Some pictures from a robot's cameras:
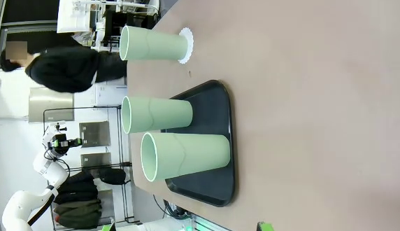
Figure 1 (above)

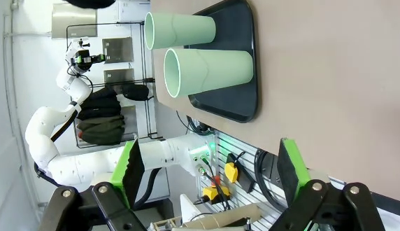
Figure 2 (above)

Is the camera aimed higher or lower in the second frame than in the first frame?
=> lower
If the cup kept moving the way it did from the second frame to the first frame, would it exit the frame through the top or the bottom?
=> the bottom
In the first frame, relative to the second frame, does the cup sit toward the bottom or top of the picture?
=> bottom
